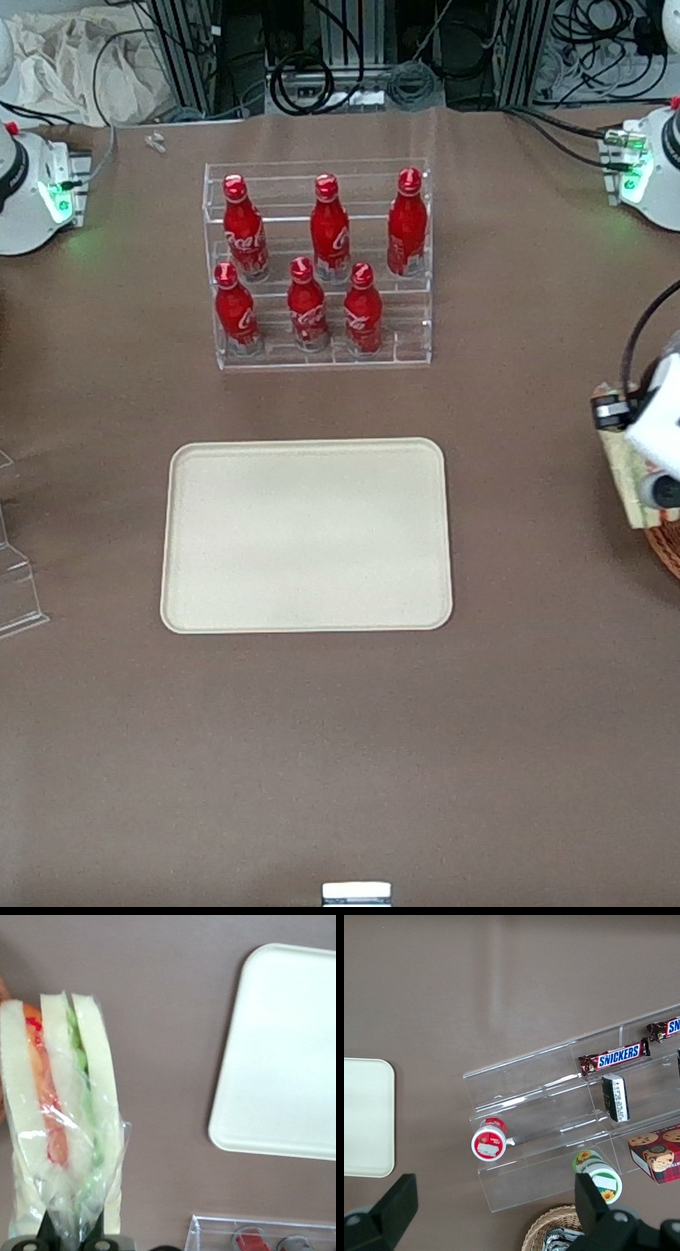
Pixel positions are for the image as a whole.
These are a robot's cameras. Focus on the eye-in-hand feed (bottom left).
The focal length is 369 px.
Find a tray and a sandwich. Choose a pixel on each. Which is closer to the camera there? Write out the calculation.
Tray: at (329, 1056), depth ≈ 46.6 cm
Sandwich: at (63, 1118), depth ≈ 13.4 cm
Depths: 13.4 < 46.6
Closer: sandwich
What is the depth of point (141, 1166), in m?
0.52
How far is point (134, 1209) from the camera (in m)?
0.55
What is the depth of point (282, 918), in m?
0.41
